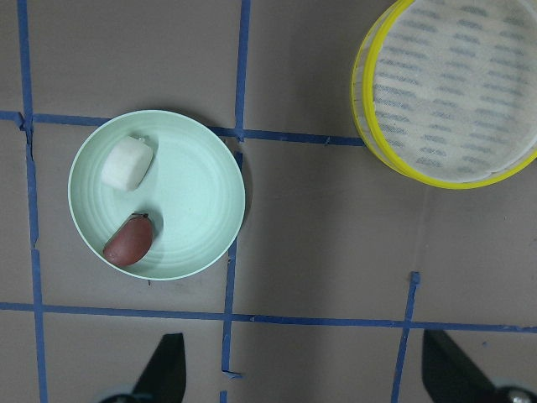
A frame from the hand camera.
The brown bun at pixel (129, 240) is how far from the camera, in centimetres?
From where the picture was taken, the brown bun at pixel (129, 240) is about 43.9 cm away.
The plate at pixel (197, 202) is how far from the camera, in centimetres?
From where the picture was taken, the plate at pixel (197, 202) is about 47.5 cm away.
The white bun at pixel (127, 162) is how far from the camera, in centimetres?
From where the picture was taken, the white bun at pixel (127, 162) is about 43.4 cm away.
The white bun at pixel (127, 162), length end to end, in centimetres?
The maximum extent of the white bun at pixel (127, 162) is roughly 6.5 cm.
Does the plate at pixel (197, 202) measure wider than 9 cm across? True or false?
true
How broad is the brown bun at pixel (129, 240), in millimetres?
Width-wise, the brown bun at pixel (129, 240) comes in at 39 mm.
